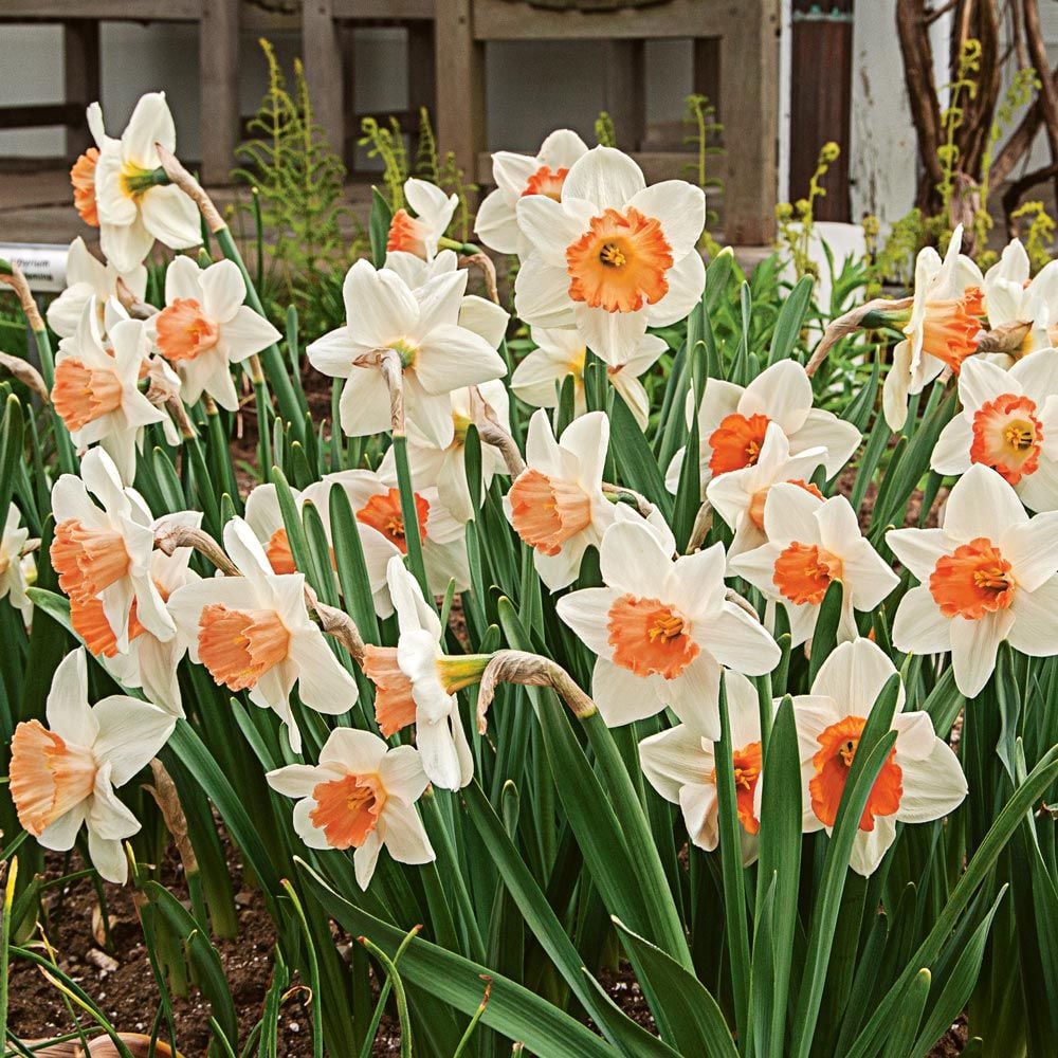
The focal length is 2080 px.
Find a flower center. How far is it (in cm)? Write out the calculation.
Pixel: (838, 774)
Edge pixels: (821, 731), (878, 815)
Span in pixels = sqrt((878 - 821)**2 + (815 - 731)**2) = 102 px
Real span ~ 4.0 cm
Distance from the camera = focal length * real span / span in pixels = 2080 * 4.0 / 102 = 81.6 cm
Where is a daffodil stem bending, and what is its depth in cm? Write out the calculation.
Pixel: (408, 512)
Edge pixels: (398, 434), (427, 599)
Span in pixels = sqrt((427 - 398)**2 + (599 - 434)**2) = 168 px
Real span ~ 7.3 cm
Distance from the camera = focal length * real span / span in pixels = 2080 * 7.3 / 168 = 90.4 cm
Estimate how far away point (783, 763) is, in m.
0.80
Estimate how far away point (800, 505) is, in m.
0.85
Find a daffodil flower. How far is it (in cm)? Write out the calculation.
Pixel: (84, 767)
Edge pixels: (71, 847), (84, 651)
Span in pixels = sqrt((84 - 71)**2 + (847 - 651)**2) = 196 px
Real span ~ 8.5 cm
Distance from the camera = focal length * real span / span in pixels = 2080 * 8.5 / 196 = 90.2 cm
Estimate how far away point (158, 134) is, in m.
1.12
